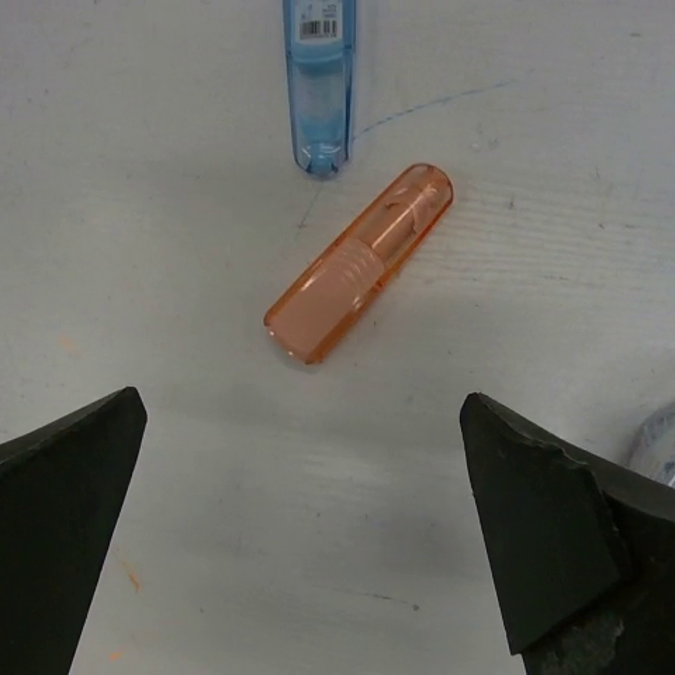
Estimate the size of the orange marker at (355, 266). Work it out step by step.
Physical size ≈ 8.3 cm
Edges: (284, 347), (440, 171)
Apparent size = sqrt((440 - 284)^2 + (347 - 171)^2) = 235 px
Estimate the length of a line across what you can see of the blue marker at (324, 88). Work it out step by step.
Physical size ≈ 2.3 cm
Edges: (288, 88), (350, 88)
Apparent size = 350 - 288 = 62 px
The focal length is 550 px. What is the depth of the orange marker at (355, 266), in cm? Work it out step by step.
Depth = focal length * physical size / apparent size = 550 * 8.3 / 235 = 19.4 cm
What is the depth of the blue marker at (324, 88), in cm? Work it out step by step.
Depth = focal length * physical size / apparent size = 550 * 2.3 / 62 = 20.4 cm
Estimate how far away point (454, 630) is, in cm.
21.4
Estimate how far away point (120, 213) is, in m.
0.224
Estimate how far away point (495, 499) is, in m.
0.124
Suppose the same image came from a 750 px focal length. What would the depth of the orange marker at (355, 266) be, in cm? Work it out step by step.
Depth = focal length * physical size / apparent size = 750 * 8.3 / 235 = 26.5 cm
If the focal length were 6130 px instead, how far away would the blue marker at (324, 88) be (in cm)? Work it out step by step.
Depth = focal length * physical size / apparent size = 6130 * 2.3 / 62 = 227.4 cm
